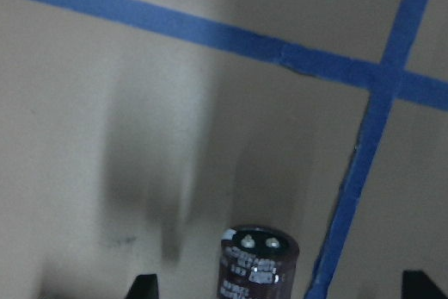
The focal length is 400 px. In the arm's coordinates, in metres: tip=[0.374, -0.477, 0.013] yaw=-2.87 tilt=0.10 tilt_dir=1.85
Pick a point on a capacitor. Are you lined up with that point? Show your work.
Capacitor: at (256, 287)
Spot straight below the gripper: (276, 281)
Offset right in the picture: about -0.009 m
Offset up in the picture: about 0.009 m
Picture right, in the arm's axes = (cos(yaw), sin(yaw)) = (cos(-2.87), sin(-2.87)) = (-0.963, -0.268)
Picture up, in the arm's axes = (-sin(yaw), cos(yaw)) = (0.268, -0.963)
Move = offset right * picture right + offset up * picture up = -0.009 * (-0.963, -0.268) + 0.009 * (0.268, -0.963) = (0.011, -0.006) m
Target = tip + move = (0.374, -0.477) + (0.011, -0.006) = (0.385, -0.483) m
Distance to move = sqrt(0.011^2 + (-0.006)^2) = 0.013 m
Lined up (within 0.02 m)? 0.013 < 0.02, so yes
